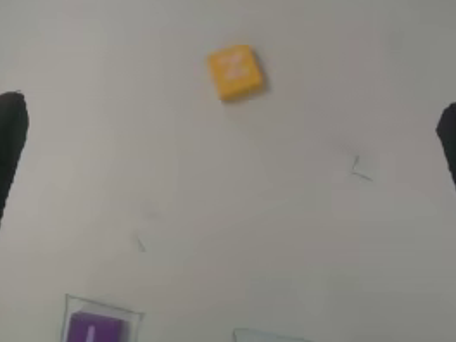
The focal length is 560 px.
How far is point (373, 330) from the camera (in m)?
0.338
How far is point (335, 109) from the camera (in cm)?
36.5
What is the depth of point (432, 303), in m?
0.337
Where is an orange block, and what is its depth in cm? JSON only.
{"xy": [234, 66], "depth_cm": 36.3}
